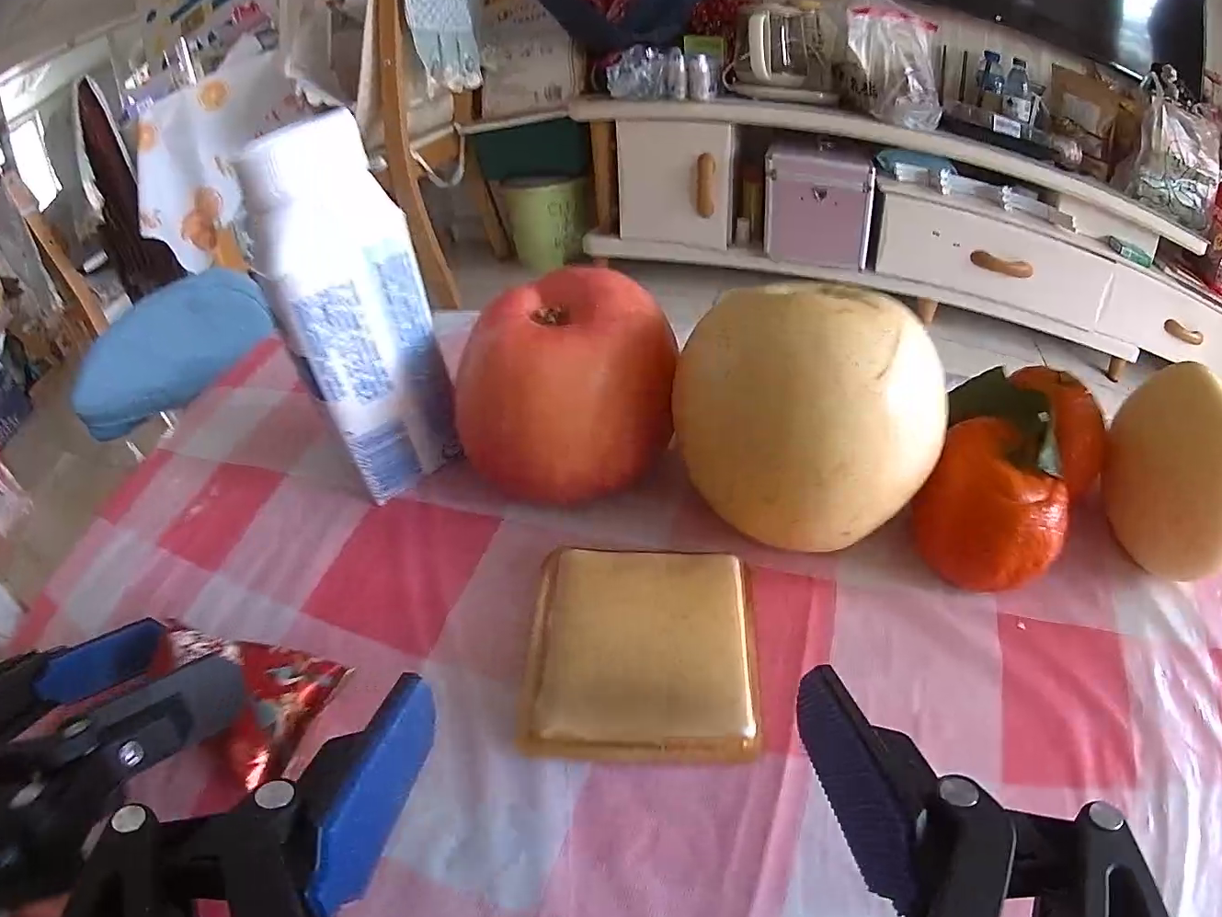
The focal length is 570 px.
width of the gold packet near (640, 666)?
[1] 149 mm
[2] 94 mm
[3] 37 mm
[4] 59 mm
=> 4
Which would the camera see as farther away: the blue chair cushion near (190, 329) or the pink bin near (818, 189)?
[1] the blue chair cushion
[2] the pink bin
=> 2
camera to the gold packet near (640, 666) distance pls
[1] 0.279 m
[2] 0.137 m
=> 2
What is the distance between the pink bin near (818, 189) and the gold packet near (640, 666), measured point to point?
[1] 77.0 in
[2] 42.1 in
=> 2
